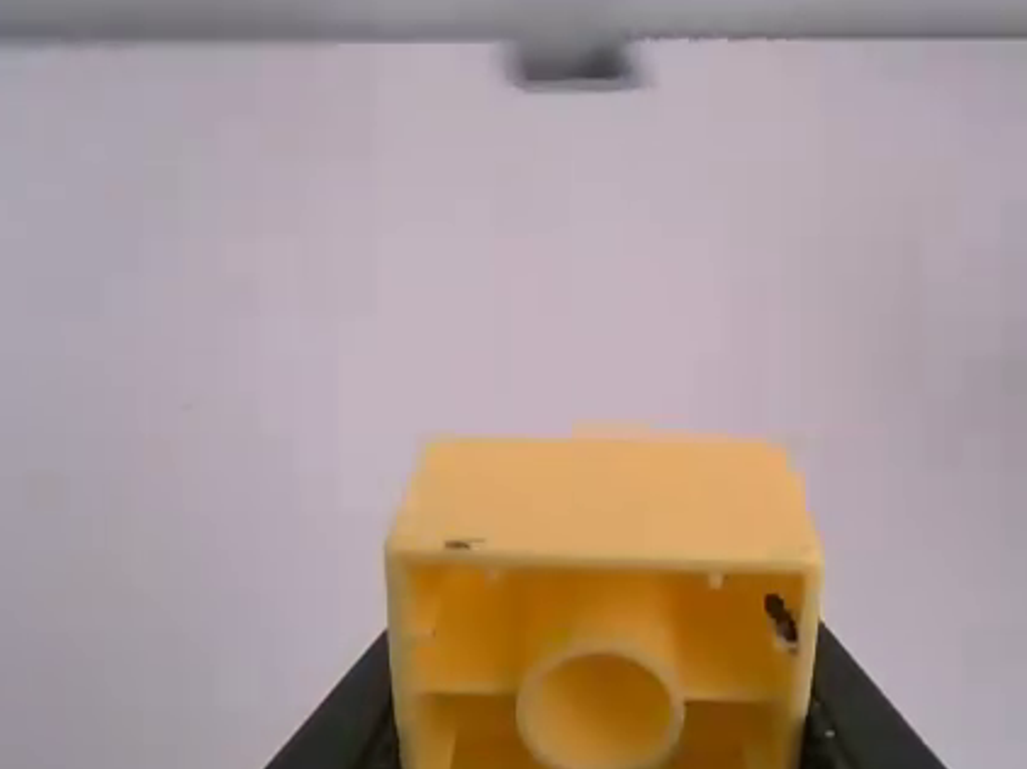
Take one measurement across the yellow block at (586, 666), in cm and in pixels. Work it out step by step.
Real size: about 3.2 cm
Edge pixels: (390, 666), (811, 666)
Apparent size = 811 - 390 = 421 px
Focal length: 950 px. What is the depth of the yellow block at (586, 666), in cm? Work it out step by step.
Depth = focal length * real size / apparent size = 950 * 3.2 / 421 = 7.2 cm
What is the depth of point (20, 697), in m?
0.256
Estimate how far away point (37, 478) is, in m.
0.280
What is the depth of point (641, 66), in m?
0.424
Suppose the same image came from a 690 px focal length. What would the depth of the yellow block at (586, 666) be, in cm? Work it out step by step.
Depth = focal length * real size / apparent size = 690 * 3.2 / 421 = 5.2 cm
